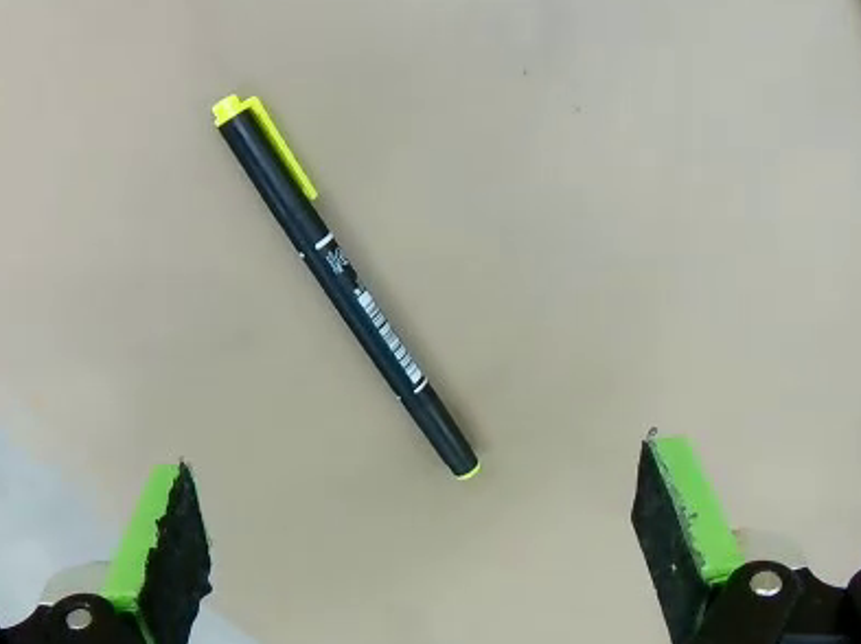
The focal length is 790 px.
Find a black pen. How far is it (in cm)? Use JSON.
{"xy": [246, 125], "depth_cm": 21.3}
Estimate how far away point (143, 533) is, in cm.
11.5
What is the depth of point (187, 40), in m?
0.21
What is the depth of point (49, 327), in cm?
23.5
